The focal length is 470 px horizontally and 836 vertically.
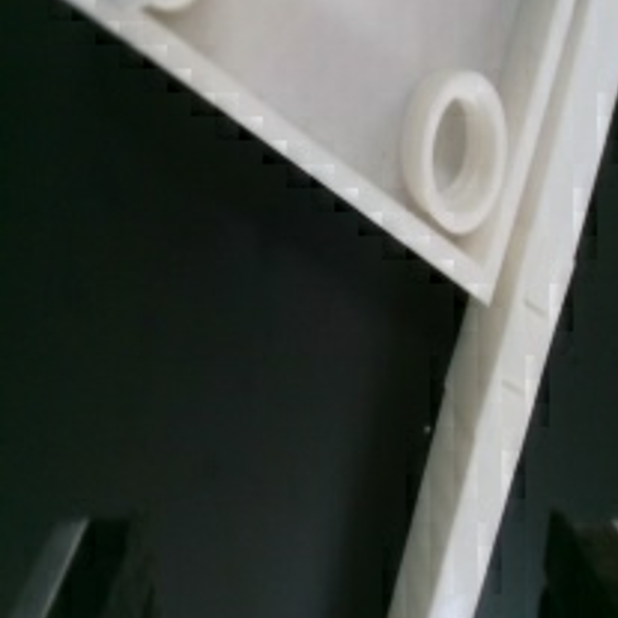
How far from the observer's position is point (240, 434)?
20.8cm

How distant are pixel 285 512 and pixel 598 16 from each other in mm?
170

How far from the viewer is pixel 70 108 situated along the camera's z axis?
0.584 feet

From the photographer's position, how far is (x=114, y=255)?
7.43 inches

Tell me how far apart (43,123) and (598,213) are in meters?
0.237

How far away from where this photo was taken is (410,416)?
0.221 m

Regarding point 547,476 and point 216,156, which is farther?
point 547,476

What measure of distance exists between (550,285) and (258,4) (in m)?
0.131

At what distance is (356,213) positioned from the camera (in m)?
0.201

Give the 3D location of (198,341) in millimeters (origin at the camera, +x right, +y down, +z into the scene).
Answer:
(-46, 8, 199)

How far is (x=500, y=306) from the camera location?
0.194 metres

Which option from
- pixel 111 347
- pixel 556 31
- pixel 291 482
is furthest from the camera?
pixel 291 482

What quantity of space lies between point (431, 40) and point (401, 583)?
0.465 ft

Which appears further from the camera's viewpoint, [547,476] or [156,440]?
[547,476]

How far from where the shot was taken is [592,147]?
7.12 inches

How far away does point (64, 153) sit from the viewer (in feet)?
0.591

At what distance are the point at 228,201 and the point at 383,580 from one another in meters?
0.128

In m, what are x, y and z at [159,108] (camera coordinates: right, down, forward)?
(-0.057, -0.043, 0.182)

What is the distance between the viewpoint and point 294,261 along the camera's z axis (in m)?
0.200

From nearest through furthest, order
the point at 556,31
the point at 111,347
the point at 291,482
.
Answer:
the point at 556,31 < the point at 111,347 < the point at 291,482

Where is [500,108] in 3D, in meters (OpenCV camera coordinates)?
(0.071, -0.042, 0.174)

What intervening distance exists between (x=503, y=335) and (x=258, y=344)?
0.101 metres
